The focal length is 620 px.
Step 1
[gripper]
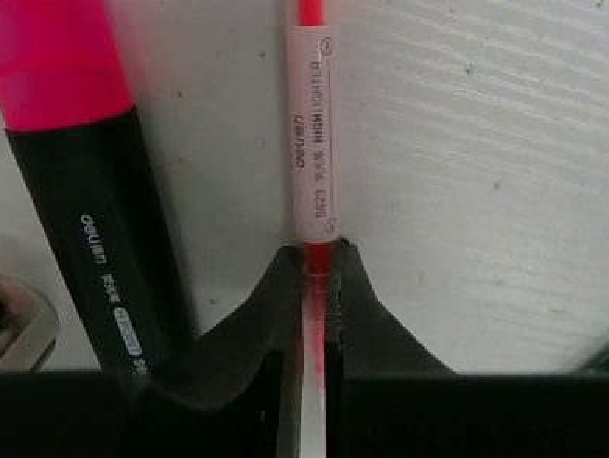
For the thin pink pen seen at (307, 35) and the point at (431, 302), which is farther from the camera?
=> The point at (431, 302)
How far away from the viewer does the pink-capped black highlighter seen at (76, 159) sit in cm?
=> 12.8 cm
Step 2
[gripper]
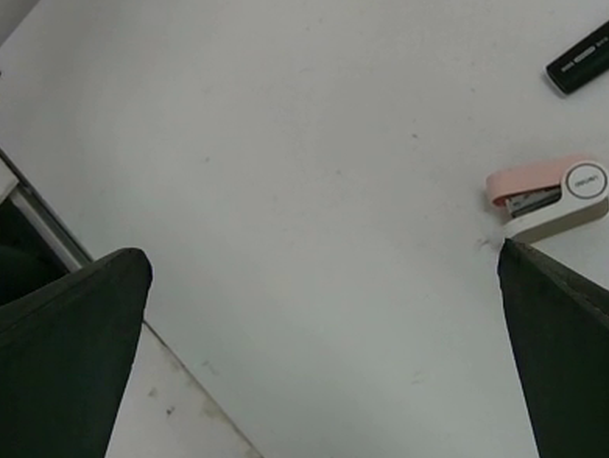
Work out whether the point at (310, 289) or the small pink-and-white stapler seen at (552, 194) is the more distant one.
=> The point at (310, 289)
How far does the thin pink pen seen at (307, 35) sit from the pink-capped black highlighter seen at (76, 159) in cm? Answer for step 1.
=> 5.4 cm
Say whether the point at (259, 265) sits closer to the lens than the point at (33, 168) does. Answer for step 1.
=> No
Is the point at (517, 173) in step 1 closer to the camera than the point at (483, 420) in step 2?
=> Yes
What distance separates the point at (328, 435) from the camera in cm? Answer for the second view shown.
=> 36.6 cm
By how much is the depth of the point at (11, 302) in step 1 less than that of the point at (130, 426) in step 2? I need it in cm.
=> 27.2 cm
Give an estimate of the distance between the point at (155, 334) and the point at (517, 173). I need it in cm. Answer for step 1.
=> 9.3 cm
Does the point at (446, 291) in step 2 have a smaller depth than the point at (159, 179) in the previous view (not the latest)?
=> No
